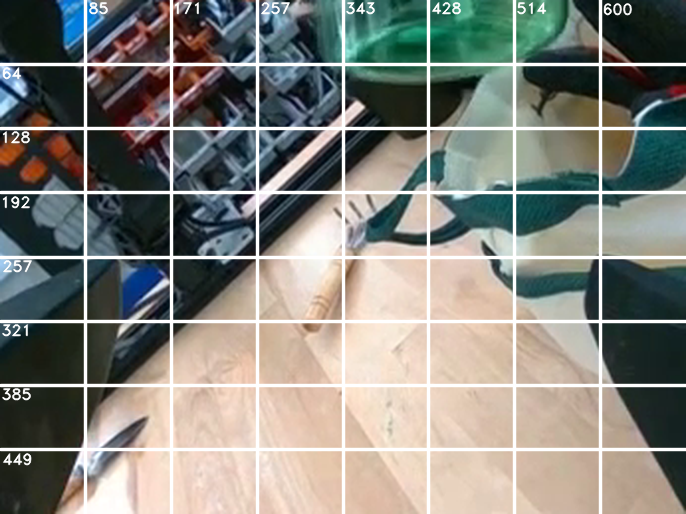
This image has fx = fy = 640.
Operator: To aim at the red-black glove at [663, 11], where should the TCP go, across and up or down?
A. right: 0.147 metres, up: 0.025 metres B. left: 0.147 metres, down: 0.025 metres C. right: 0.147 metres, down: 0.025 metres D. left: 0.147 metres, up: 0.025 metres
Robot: A
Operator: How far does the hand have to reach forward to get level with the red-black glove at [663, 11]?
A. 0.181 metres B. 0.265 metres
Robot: A
